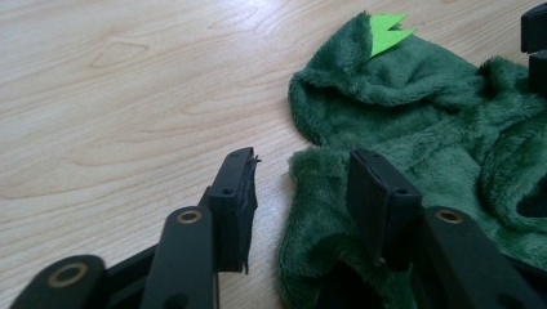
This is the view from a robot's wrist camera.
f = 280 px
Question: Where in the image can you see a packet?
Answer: packet not found

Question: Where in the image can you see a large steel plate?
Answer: not in this picture

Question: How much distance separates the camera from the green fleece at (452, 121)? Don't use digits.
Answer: fourteen centimetres

